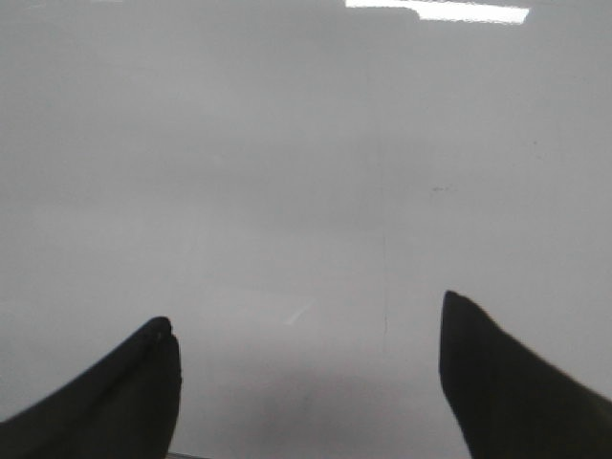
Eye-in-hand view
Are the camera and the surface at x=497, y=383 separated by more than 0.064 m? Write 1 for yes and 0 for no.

1

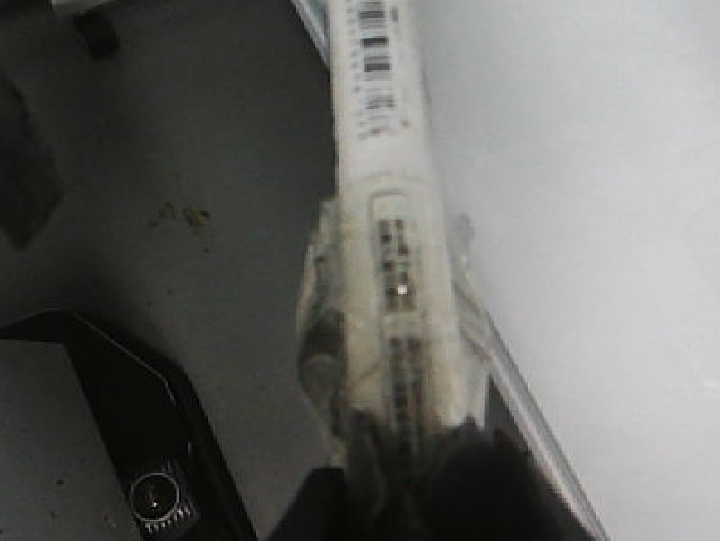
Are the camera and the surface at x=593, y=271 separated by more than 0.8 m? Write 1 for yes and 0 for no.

0

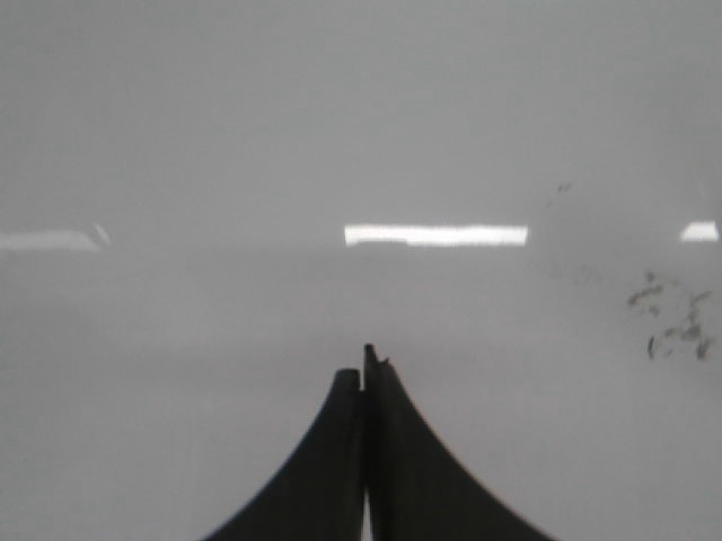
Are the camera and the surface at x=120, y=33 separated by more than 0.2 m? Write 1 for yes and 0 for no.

1

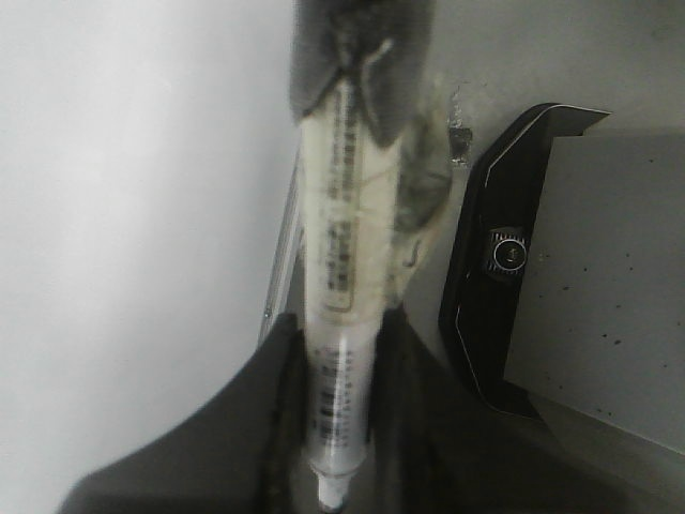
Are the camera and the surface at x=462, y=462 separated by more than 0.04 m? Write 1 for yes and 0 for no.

1

